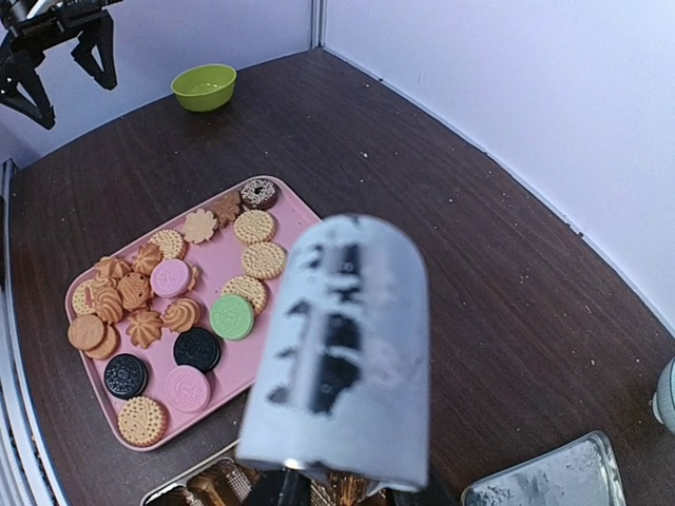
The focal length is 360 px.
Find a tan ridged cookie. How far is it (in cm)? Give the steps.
Location: (254, 226)
Endpoints: (234, 231), (274, 222)
Size in pixels = sqrt((274 - 234)^2 + (231 - 222)^2) = 41 px
Real size: about 4.7 cm
Depth = focal length * real size / size in pixels = 360 * 4.7 / 41 = 41.3 cm
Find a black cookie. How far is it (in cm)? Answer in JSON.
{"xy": [124, 376], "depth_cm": 28.2}
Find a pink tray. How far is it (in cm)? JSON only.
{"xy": [216, 257], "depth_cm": 38.1}
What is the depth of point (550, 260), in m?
0.42
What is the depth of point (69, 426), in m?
0.26
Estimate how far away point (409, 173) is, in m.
0.49
